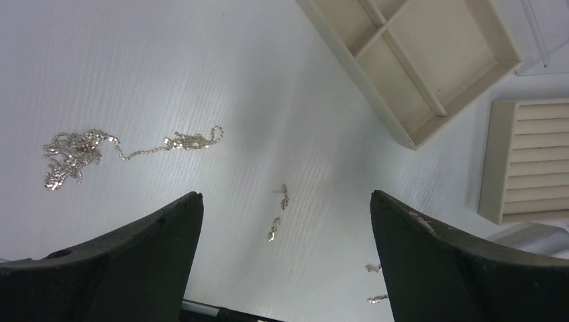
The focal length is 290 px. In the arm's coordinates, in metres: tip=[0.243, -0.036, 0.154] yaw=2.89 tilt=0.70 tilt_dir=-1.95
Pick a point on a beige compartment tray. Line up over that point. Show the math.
Beige compartment tray: at (425, 51)
Where the gripper would land: (271, 153)
Gap right in the image ≈ 0.151 m
Gap up in the image ≈ 0.099 m
Image right, in the arm's axes = (cos(yaw), sin(yaw)) = (cos(2.89), sin(2.89)) = (-0.969, 0.249)
Image up, in the arm's axes = (-sin(yaw), cos(yaw)) = (-0.249, -0.969)
Move = gap right · image right + gap up · image up = 0.151 · (-0.969, 0.249) + 0.099 · (-0.249, -0.969) = (-0.171, -0.058) m
Target = tip + move = (0.243, -0.036) + (-0.171, -0.058) = (0.072, -0.094) m
Length of the move = √((-0.171)² + (-0.058)²) = 0.181 m
Lined up before moving (within 0.02 m)? 0.181 ≥ 0.02, so no
